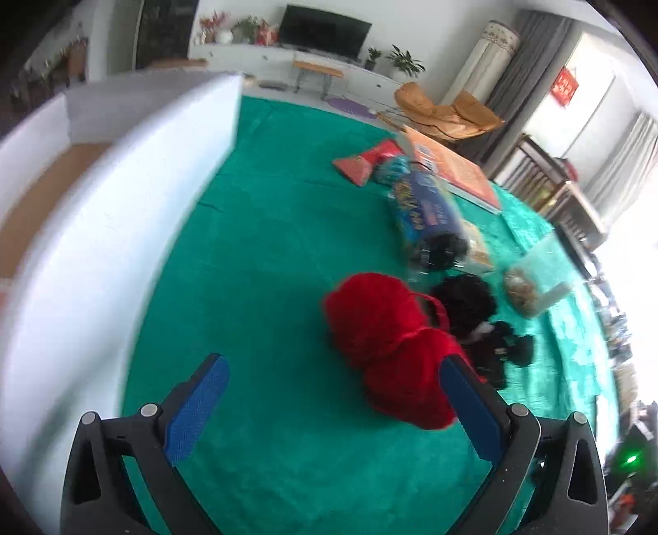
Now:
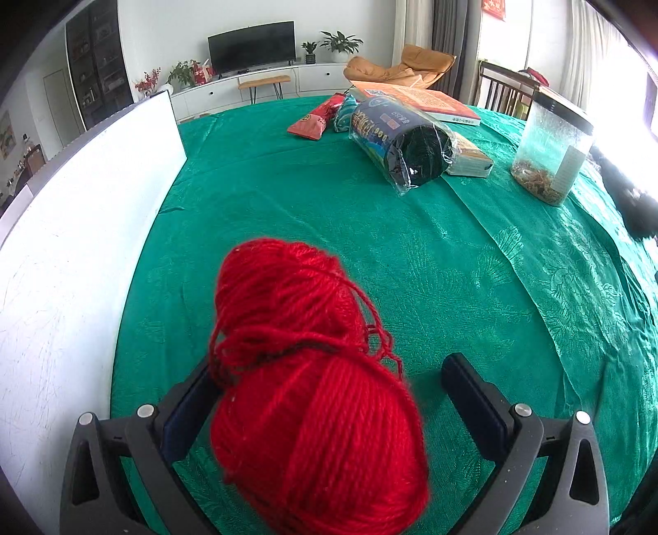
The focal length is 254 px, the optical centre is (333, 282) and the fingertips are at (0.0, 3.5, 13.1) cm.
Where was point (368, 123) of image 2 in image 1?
[410, 200]
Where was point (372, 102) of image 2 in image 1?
[421, 179]
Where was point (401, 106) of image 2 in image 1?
[444, 196]
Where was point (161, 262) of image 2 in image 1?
[195, 265]
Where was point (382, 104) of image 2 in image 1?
[429, 187]
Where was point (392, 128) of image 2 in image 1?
[430, 223]
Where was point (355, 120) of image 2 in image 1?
[399, 187]
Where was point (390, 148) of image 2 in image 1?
[421, 242]
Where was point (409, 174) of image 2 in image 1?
[424, 265]
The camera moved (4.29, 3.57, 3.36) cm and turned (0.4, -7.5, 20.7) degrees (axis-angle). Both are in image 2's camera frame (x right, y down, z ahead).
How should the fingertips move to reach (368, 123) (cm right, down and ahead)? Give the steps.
Same point in image 1: (410, 200)
Lens distortion: too large to triangulate
Estimated depth: about 20.0 cm
Right of the camera: about 3.3 cm
Down from the camera: about -14.6 cm
Offset = (right, down, depth) - fingertips = (3.3, -14.6, 20.0) - (0.0, 3.5, 13.1) = (3.3, -18.1, 6.9) cm
Between the fingers? no
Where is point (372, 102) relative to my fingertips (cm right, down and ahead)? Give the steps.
Same point in image 1: (421, 179)
Lens distortion: too large to triangulate
Estimated depth: about 20.6 cm
Right of the camera: about 3.9 cm
Down from the camera: about -18.0 cm
Offset = (right, down, depth) - fingertips = (3.9, -18.0, 20.6) - (0.0, 3.5, 13.1) = (3.9, -21.5, 7.5) cm
Between the fingers? no
